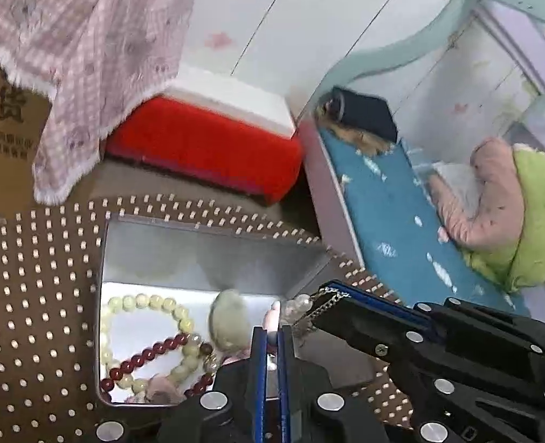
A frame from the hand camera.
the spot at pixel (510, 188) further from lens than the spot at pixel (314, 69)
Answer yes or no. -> No.
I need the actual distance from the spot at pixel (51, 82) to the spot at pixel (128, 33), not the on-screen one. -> The direct distance between the spot at pixel (51, 82) and the spot at pixel (128, 33) works out to 23.3 cm.
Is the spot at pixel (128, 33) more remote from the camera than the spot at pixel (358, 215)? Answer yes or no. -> No.
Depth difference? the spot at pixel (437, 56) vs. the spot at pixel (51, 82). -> The spot at pixel (437, 56) is more remote from the camera than the spot at pixel (51, 82) by 80.8 cm.
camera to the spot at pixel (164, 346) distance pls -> From where the picture was taken, the spot at pixel (164, 346) is about 17.5 cm away.
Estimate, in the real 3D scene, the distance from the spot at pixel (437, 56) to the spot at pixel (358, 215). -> In the real scene, the spot at pixel (437, 56) and the spot at pixel (358, 215) are separated by 100.6 cm, point to point.
